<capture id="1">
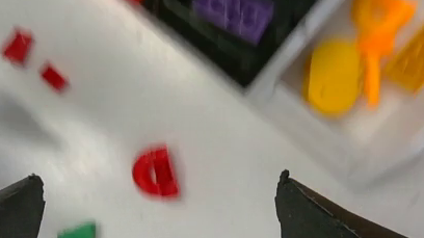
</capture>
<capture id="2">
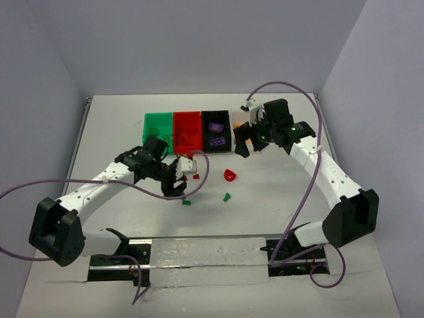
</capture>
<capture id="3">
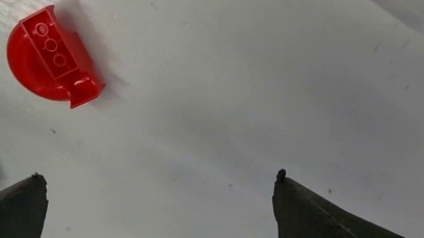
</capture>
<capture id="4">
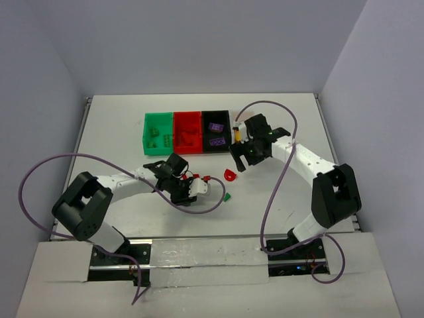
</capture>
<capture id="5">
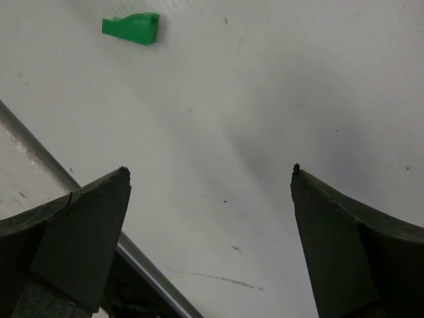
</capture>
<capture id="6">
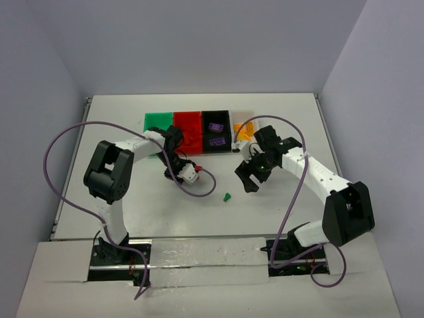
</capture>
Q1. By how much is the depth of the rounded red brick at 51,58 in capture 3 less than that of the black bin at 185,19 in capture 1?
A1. 5.6 inches

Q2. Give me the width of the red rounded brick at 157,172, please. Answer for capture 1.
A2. 1.5 inches

